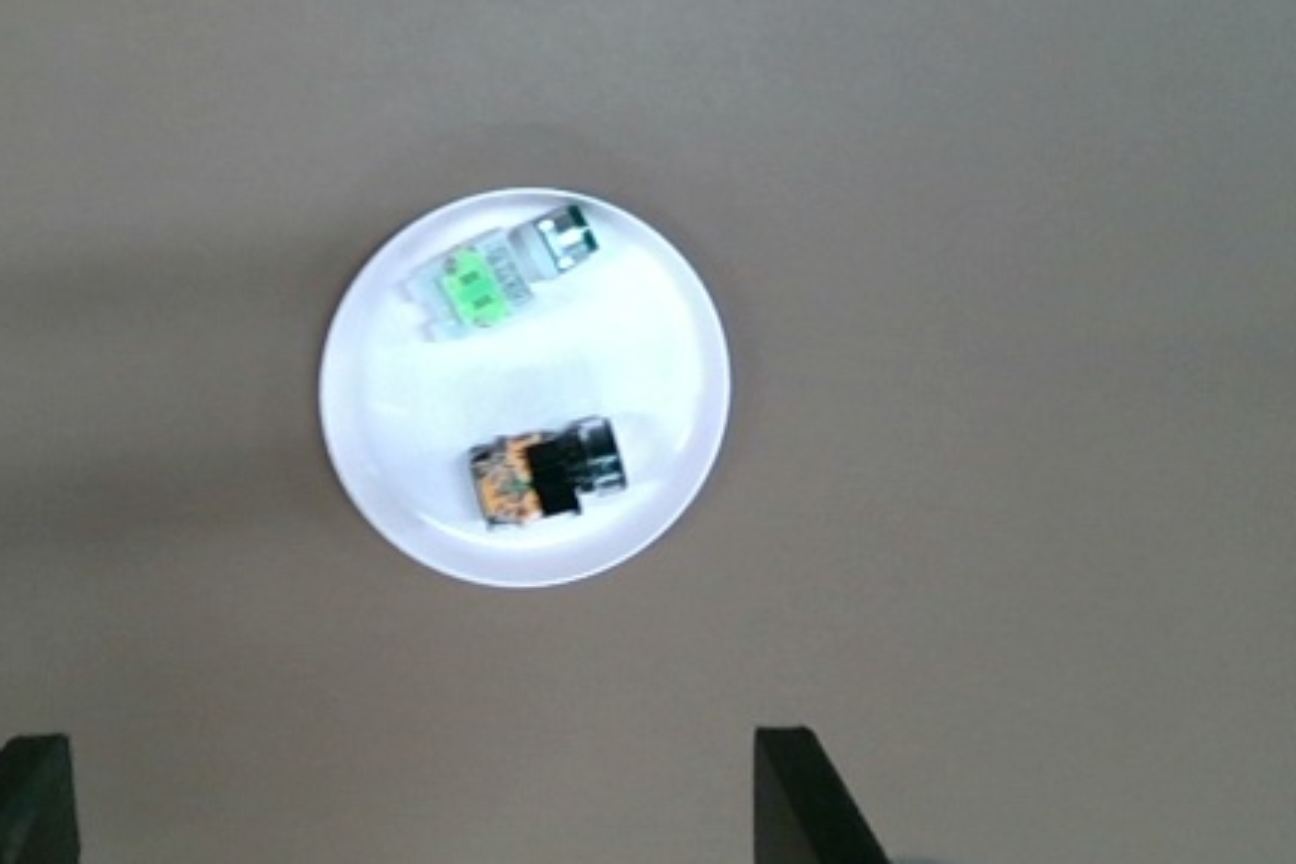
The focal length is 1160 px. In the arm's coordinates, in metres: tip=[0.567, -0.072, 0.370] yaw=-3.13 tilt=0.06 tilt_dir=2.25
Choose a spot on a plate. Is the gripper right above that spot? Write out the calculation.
Plate: pixel (618, 341)
Where the gripper would land: (428, 334)
Gap right in the image ~ 0.087 m
Gap up in the image ~ -0.006 m
Image right, in the arm's axes = (cos(yaw), sin(yaw)) = (cos(-3.13), sin(-3.13)) = (-1.000, -0.012)
Image up, in the arm's axes = (-sin(yaw), cos(yaw)) = (0.012, -1.000)
Move = gap right * image right + gap up * image up = 0.087 * (-1.000, -0.012) + (-0.006) * (0.012, -1.000) = (-0.087, 0.005) m
Target = tip + move = (0.567, -0.072) + (-0.087, 0.005) = (0.480, -0.067) m
Distance to move = sqrt((-0.087)**2 + 0.005**2) = 0.087 m
Lined up (within 0.02 m)? 0.087 >= 0.02, so no
